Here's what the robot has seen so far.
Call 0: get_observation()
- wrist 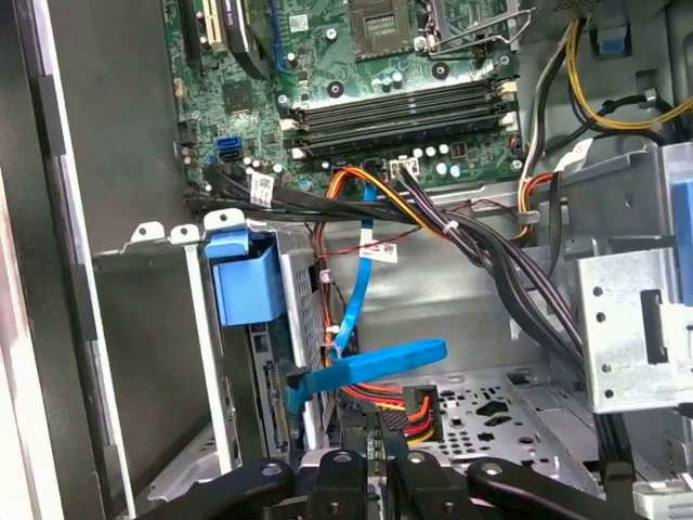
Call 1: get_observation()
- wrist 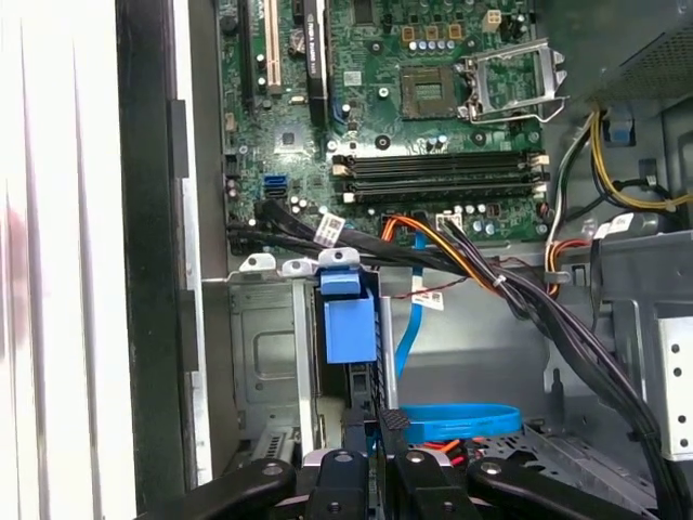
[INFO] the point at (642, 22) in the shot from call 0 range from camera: 29.3 cm
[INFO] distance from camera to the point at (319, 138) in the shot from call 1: 32.5 cm
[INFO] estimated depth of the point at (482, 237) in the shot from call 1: 32.5 cm
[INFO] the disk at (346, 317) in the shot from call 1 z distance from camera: 18.0 cm
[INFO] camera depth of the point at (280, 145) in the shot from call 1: 32.3 cm
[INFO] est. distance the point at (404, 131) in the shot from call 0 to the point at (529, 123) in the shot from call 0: 9.3 cm
